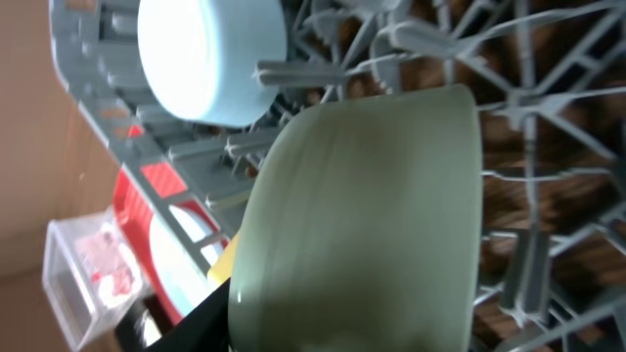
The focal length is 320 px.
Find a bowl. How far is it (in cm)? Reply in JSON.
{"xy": [362, 225], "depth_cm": 6.8}
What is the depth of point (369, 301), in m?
0.064
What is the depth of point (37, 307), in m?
0.889
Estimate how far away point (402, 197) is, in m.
0.068
